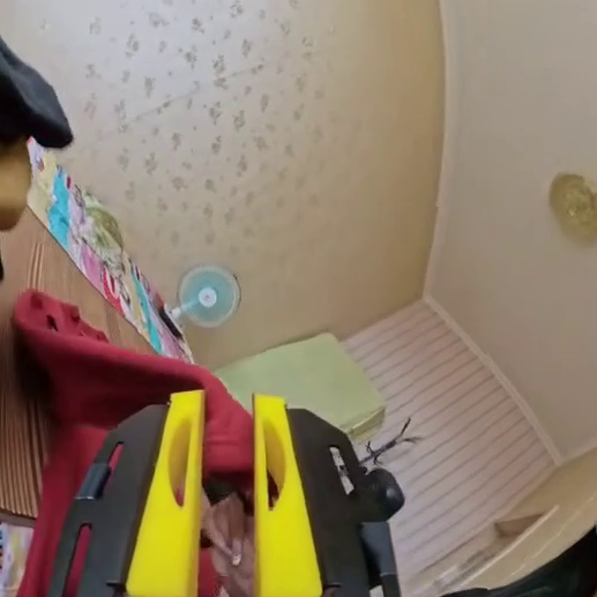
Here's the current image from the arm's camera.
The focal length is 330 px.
Operator: Can you estimate how far the surface at column 198, row 217 is from the surface at column 413, row 207 in m? Tell me briefly.
Robot: Best guess: 1.62 meters.
Operator: Depth estimate for the surface at column 413, row 207, please. Give it in m. Tell me briefly.
Robot: Somewhere near 2.49 meters.
Operator: Say how far the surface at column 149, row 261 is from the surface at column 484, row 298. Give it in m. Tell me briefly.
Robot: Somewhere around 2.59 meters.
Operator: How far away does the surface at column 484, row 298 sit from the point where this was shot in m? Tell me briefly.
Robot: Estimated at 2.67 meters.
